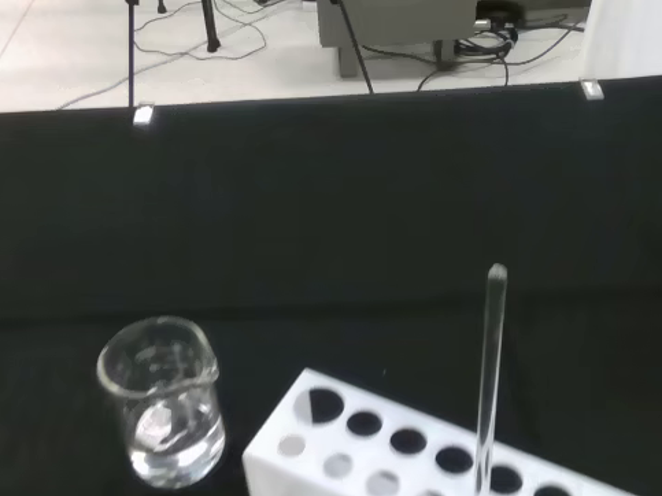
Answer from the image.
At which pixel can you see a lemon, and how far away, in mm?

No lemon in this image

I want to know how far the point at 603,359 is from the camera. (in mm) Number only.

635

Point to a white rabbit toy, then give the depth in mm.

Not in frame

